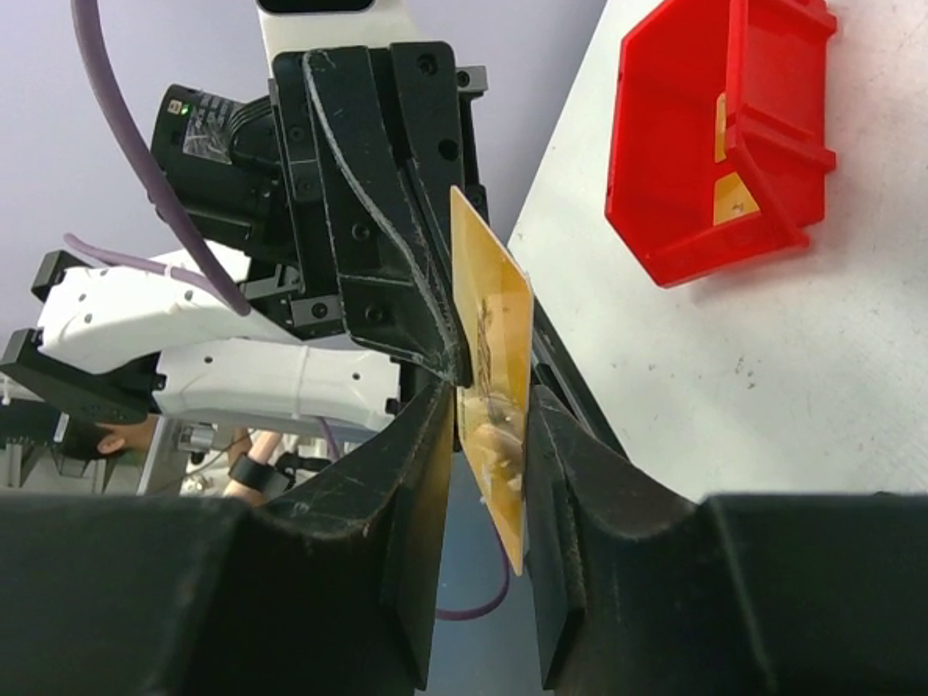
Q: Advancing 2 cm: do the gripper fingertips stop short of the gold credit card?
A: No.
Q: If the gripper's fingertips can travel only 40 cm, is the red bin seen at (745, 71) out of reach?
A: No.
Q: In the picture, is the gold credit card further left or further right than the red bin seen at (745, 71)?
A: Left.
Q: To be placed on the red bin seen at (745, 71), does the gold credit card have to go down or up in the frame?
A: Up.
